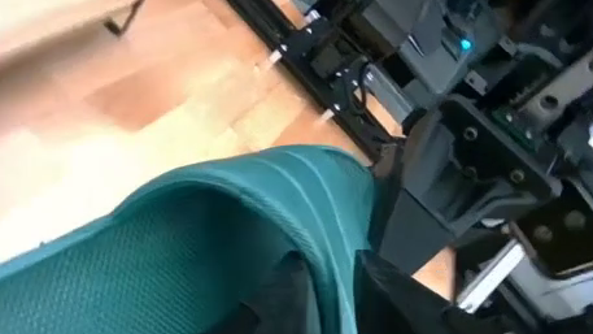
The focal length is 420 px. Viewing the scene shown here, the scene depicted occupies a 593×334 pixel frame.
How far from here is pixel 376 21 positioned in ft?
1.714

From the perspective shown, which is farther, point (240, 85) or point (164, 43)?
point (240, 85)

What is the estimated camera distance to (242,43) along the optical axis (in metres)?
0.563

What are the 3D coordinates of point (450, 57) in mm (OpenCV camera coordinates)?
(379, -267, 1066)

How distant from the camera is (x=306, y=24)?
0.734 m

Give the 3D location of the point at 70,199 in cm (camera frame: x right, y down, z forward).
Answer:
(-15.9, 2.3, 28.8)

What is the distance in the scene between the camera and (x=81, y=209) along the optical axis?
0.949 ft

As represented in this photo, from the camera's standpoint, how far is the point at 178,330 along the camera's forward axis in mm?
138

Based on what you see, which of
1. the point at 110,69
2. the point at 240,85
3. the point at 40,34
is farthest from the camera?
the point at 240,85

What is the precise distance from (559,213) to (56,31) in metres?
0.338

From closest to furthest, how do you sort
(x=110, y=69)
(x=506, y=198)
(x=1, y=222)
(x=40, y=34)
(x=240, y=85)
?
(x=506, y=198), (x=1, y=222), (x=40, y=34), (x=110, y=69), (x=240, y=85)

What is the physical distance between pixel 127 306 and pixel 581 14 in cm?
17.7

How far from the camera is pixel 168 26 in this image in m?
0.472

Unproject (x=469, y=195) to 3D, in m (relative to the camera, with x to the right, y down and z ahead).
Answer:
(0.071, 0.012, 0.174)

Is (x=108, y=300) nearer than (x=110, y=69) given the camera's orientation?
Yes

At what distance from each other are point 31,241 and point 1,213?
0.95 inches

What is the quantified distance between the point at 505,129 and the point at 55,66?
0.334 metres

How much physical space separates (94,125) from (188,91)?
122 millimetres

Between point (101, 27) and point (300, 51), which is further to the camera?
point (300, 51)

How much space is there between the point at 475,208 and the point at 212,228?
10.5 centimetres

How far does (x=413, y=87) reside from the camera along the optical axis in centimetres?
89.8

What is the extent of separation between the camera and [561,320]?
2.335ft

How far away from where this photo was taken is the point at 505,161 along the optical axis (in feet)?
0.550
